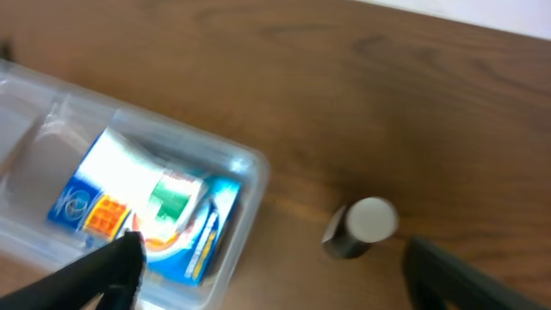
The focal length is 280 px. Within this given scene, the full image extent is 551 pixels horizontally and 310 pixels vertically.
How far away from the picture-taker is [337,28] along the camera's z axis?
404 mm

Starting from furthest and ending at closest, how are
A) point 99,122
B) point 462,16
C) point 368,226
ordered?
point 462,16 → point 99,122 → point 368,226

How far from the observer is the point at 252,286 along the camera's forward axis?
0.913ft

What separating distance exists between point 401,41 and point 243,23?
229mm

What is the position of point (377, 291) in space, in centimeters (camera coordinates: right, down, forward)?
(10.4, 13.7, 27.6)

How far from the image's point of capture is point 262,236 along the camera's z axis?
296 millimetres

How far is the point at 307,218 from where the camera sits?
11.94 inches

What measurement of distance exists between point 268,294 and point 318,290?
0.163 ft

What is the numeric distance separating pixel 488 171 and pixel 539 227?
0.073 meters

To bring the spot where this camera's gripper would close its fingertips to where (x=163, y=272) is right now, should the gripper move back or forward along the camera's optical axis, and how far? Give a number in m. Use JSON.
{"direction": "forward", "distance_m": 0.162}

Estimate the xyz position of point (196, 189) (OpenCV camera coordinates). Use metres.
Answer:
(-0.073, 0.034, 0.269)

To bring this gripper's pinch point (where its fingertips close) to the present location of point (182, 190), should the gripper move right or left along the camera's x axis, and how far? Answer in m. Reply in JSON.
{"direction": "left", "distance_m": 0.087}

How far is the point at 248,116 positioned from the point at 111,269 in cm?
28.4

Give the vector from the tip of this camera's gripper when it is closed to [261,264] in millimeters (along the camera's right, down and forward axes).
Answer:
(-12, 79, 191)

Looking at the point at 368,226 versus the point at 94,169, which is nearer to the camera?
the point at 368,226

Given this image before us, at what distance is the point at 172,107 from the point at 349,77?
9.19 inches

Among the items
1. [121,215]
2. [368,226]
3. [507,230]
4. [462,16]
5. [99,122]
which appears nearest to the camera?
[368,226]

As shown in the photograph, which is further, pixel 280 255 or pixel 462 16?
pixel 462 16

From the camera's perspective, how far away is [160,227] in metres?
0.266

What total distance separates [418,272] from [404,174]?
0.850 feet

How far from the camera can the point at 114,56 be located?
386mm

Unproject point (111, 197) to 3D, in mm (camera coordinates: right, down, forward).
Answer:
(-161, 44, 277)

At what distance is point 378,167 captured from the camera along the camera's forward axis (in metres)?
0.325

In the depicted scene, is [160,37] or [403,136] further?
[160,37]

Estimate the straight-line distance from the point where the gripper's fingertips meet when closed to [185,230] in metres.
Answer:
0.195

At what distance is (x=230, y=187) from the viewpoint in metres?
0.285

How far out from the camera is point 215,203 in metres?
0.277
